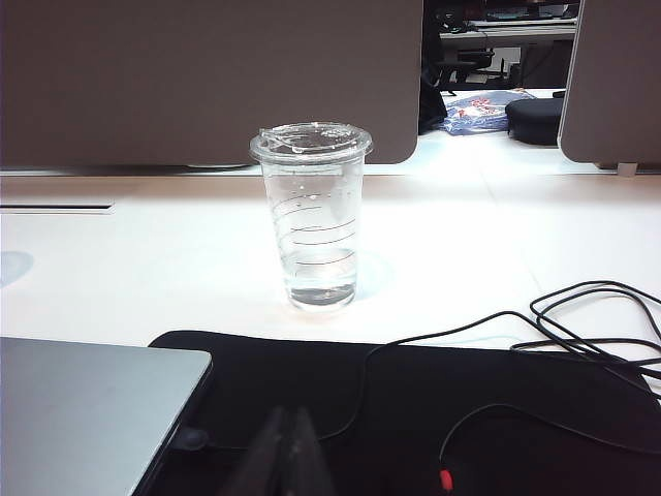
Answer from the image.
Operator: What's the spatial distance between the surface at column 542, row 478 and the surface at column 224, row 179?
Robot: About 0.615 m.
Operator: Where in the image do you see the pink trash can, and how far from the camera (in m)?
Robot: Not in this picture.
